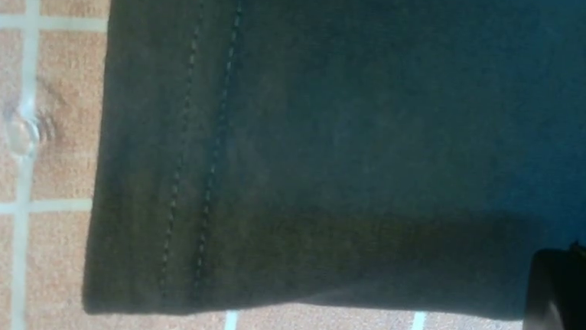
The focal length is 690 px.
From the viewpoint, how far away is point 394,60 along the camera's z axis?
133 mm

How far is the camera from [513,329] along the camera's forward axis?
0.175m

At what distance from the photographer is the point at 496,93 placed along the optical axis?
13.3 centimetres

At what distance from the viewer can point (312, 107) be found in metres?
0.133

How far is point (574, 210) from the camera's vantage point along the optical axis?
13.8 centimetres

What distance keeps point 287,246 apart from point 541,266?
49 millimetres

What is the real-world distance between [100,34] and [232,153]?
3.9 centimetres

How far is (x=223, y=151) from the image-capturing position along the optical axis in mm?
133

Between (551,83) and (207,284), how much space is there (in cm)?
7.8

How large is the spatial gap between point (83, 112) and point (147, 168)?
23 millimetres

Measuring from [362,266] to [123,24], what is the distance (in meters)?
0.067

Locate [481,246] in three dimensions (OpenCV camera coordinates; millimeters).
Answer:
(38, 16, 139)

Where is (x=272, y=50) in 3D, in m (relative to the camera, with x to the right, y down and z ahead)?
(-0.004, -0.022, 0.131)

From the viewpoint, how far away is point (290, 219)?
136mm

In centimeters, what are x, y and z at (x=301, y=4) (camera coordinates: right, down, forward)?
(0.2, -3.1, 13.0)

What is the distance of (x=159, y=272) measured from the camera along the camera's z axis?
0.453 feet

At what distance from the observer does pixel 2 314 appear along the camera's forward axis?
161 millimetres

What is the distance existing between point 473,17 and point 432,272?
5.1 cm
